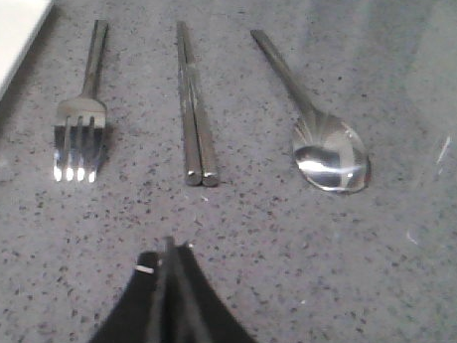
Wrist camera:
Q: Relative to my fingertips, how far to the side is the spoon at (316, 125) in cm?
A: Right: 8.0 centimetres.
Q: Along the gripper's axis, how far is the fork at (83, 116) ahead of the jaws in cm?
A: 12.3 centimetres.
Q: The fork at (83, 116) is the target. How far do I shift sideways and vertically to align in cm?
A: Left: 3.9 centimetres / up: 0.6 centimetres.
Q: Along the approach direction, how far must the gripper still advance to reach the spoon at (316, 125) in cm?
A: 15.4 centimetres.
